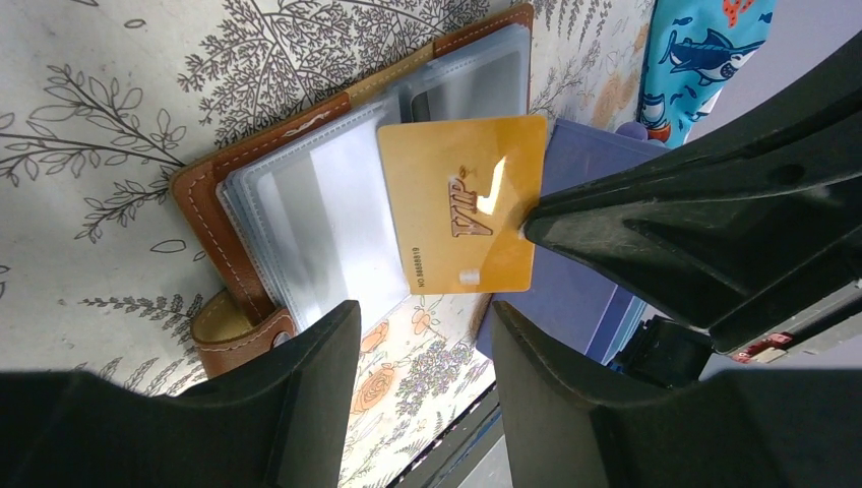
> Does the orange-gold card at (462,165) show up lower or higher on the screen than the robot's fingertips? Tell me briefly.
The orange-gold card at (462,165) is higher in the picture.
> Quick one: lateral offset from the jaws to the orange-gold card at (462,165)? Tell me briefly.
It comes to 1.2 cm right.
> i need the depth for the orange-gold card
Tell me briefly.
The orange-gold card sits about 14.7 cm away.
